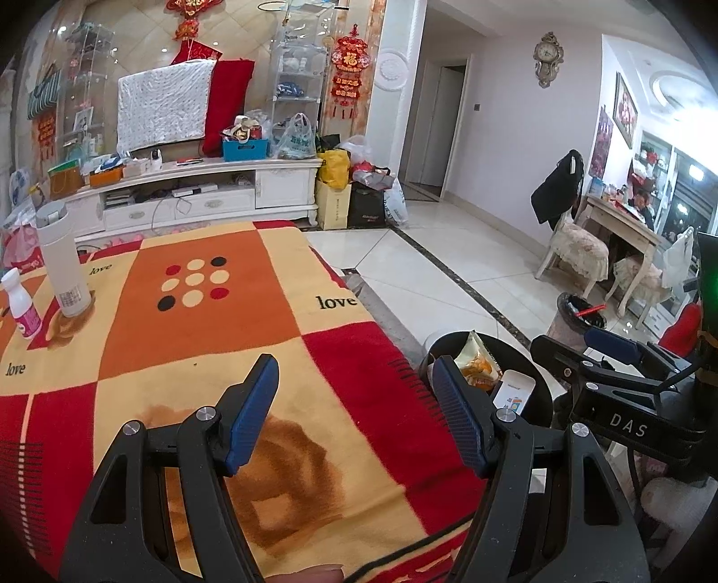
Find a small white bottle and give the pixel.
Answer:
(22, 304)

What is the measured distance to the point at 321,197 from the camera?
1.789 m

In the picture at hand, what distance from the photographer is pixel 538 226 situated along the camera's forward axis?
2160mm

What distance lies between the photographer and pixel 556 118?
64.38 inches

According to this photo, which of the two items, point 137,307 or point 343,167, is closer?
point 137,307

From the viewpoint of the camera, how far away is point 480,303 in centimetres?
137.7

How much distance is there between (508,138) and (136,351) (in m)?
3.179

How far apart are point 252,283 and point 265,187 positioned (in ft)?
4.724

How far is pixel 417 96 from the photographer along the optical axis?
10.510 feet

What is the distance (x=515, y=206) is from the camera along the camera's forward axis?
236.3cm

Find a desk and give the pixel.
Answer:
(628, 219)

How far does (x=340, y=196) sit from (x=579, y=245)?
169.0 cm

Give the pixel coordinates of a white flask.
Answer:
(63, 265)

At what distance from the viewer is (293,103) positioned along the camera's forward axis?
1466mm

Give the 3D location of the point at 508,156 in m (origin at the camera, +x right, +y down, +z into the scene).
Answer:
(1.579, -1.410, 2.292)

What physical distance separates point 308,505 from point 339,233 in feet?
5.907

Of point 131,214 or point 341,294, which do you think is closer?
point 341,294

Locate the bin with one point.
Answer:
(534, 371)

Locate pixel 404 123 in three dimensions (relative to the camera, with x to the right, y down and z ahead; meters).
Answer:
(0.432, -1.498, 2.083)

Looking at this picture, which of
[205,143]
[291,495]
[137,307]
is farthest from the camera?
[205,143]

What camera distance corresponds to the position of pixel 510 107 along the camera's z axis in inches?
80.85
